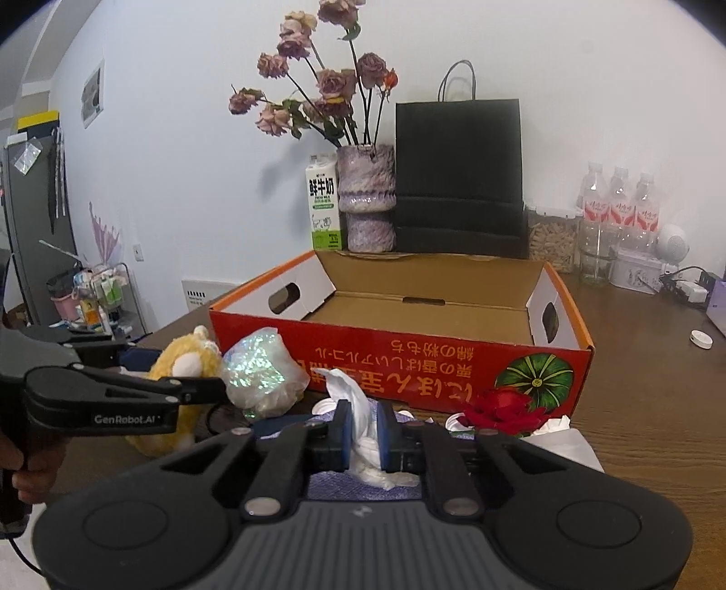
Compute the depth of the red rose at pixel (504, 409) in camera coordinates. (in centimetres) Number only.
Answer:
19.7
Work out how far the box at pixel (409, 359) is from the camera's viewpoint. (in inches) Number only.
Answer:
9.6
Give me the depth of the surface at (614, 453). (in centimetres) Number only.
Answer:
19.1
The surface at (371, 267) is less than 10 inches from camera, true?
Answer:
No.
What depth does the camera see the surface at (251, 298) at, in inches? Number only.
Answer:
13.8
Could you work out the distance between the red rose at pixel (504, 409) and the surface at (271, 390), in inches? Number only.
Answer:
6.0
